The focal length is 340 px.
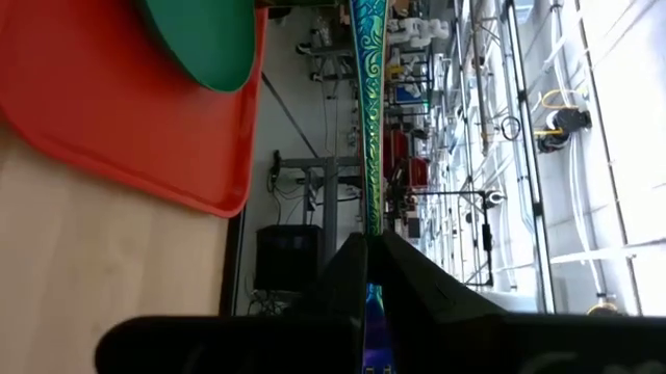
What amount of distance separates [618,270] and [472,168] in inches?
76.70

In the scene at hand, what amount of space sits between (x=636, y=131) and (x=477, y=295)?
13.357 ft

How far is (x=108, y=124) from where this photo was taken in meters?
0.30

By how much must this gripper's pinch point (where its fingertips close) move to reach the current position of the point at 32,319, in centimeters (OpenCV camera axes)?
(-22.3, 7.4, 12.5)

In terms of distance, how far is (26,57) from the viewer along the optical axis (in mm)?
232

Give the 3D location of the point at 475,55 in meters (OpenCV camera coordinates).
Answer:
(1.946, -1.845, 4.648)

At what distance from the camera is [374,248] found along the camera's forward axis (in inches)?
3.73

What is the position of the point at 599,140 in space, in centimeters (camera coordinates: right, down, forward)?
(276.7, -49.4, 347.6)

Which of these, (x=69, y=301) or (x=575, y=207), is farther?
(x=575, y=207)

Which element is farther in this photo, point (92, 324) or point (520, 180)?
point (520, 180)

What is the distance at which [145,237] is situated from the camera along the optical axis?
339 mm

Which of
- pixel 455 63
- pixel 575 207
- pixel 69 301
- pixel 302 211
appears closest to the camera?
pixel 69 301

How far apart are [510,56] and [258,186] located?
3.88 metres

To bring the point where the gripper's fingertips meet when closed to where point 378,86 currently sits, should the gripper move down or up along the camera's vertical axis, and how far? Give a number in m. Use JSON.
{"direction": "up", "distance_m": 0.047}

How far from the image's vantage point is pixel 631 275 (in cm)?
319.3

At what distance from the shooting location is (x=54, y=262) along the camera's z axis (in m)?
0.25

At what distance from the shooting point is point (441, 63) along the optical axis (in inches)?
191.26

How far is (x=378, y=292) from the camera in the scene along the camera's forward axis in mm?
91

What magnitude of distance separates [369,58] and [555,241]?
16.278 ft

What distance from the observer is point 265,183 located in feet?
8.72

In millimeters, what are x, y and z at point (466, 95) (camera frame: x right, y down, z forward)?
(1852, -1310, 4713)

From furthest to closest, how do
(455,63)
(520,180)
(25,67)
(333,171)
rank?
(455,63) → (520,180) → (333,171) → (25,67)

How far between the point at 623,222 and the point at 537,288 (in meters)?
1.34

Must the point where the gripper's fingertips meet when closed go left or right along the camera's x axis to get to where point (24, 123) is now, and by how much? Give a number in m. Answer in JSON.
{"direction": "left", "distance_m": 0.210}

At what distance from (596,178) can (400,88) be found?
8.407ft

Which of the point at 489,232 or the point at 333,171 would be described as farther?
the point at 489,232

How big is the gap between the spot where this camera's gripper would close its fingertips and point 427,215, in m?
4.73
